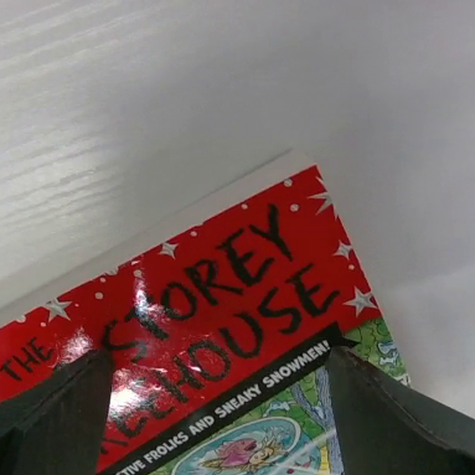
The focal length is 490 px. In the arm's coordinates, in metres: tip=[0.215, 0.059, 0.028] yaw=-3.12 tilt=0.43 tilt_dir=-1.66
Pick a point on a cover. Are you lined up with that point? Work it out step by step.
Cover: at (222, 310)
Going straight down, the gripper lands at: (219, 360)
Gap right in the image ~ 0.001 m
Gap up in the image ~ 0.018 m
Image right, in the arm's axes = (cos(yaw), sin(yaw)) = (cos(-3.12), sin(-3.12)) = (-1.000, -0.022)
Image up, in the arm's axes = (-sin(yaw), cos(yaw)) = (0.022, -1.000)
Move = gap right * image right + gap up * image up = 0.001 * (-1.000, -0.022) + 0.018 * (0.022, -1.000) = (-0.001, -0.018) m
New position = tip + move = (0.215, 0.059) + (-0.001, -0.018) = (0.214, 0.041) m
Length of the move = sqrt((-0.001)**2 + (-0.018)**2) = 0.018 m
Lined up (within 0.02 m)? 0.018 < 0.02, so yes
